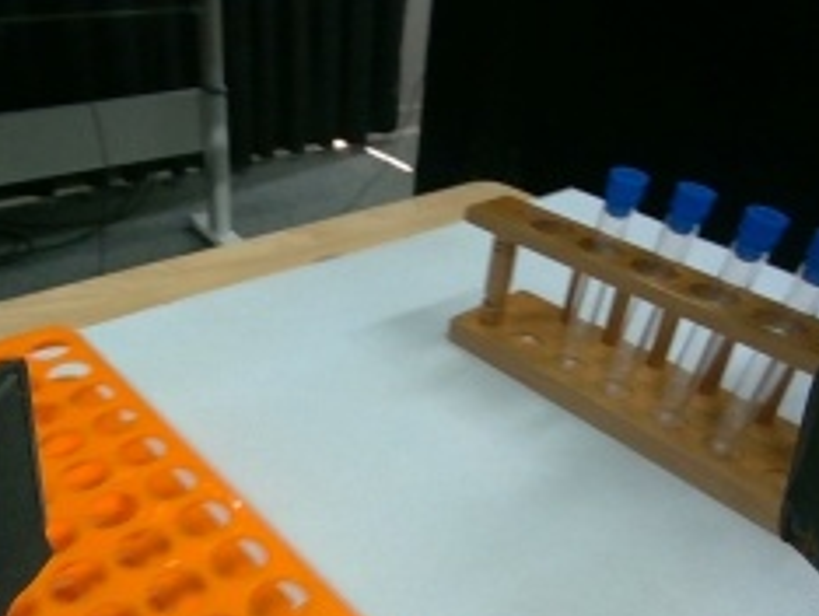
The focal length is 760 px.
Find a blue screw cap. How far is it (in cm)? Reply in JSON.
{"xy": [764, 222], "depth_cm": 31.2}
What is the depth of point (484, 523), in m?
0.333
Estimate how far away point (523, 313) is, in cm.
46.1
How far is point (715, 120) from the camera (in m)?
1.083
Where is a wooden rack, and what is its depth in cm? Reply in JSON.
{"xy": [512, 330], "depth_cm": 44.3}
